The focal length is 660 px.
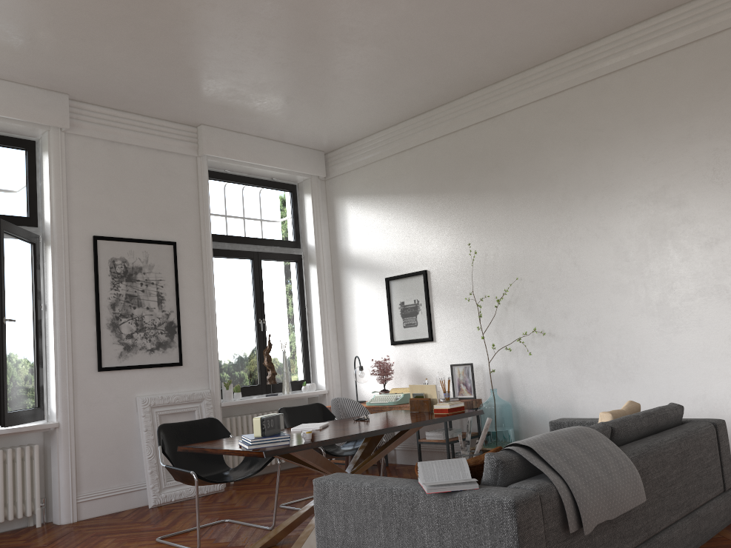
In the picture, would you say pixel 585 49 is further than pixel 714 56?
Yes

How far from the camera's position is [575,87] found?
20.6ft

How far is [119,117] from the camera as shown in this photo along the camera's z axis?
6.80m

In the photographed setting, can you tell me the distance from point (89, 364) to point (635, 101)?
558 centimetres

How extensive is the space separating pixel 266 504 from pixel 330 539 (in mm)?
2876

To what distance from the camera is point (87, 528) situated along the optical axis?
221 inches

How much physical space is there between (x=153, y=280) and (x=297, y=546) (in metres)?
3.53

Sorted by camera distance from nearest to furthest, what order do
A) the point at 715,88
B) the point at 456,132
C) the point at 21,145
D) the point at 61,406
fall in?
1. the point at 715,88
2. the point at 61,406
3. the point at 21,145
4. the point at 456,132

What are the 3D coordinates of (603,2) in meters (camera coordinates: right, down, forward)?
(1.96, -2.23, 5.45)

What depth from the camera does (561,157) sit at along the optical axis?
635cm

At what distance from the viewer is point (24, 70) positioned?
229 inches

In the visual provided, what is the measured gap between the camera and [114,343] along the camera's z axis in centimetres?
641

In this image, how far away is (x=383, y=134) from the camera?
801cm

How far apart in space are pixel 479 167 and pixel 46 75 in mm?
4266

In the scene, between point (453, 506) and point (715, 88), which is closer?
point (453, 506)

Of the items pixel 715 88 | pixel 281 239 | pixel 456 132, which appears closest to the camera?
pixel 715 88

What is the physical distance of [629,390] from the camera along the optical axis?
5.79 metres

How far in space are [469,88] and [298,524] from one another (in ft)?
15.4

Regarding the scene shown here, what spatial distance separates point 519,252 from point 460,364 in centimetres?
132

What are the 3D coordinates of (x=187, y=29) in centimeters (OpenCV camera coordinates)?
(-144, -197, 535)

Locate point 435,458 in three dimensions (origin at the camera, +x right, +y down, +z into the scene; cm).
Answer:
(79, 206, 728)

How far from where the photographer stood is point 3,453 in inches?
227
